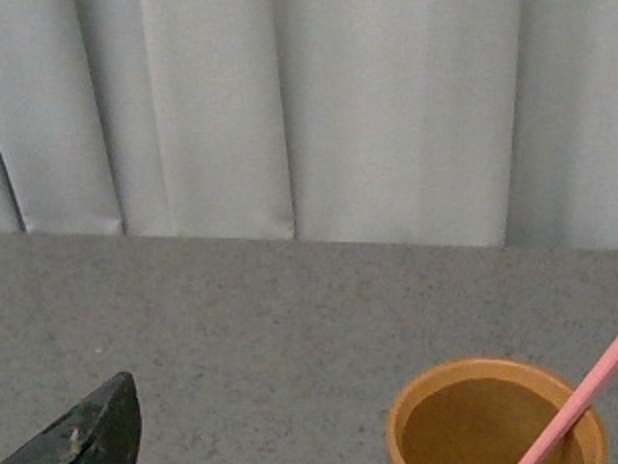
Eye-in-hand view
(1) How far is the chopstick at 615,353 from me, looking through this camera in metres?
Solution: 0.286 m
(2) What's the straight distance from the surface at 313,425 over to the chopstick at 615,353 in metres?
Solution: 0.232 m
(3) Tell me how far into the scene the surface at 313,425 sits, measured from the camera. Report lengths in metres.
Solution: 0.478 m
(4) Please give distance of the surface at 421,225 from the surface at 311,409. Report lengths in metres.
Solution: 0.199 m
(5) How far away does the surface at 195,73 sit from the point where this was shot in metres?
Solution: 0.571 m
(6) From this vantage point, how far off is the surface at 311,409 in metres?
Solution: 0.490 m
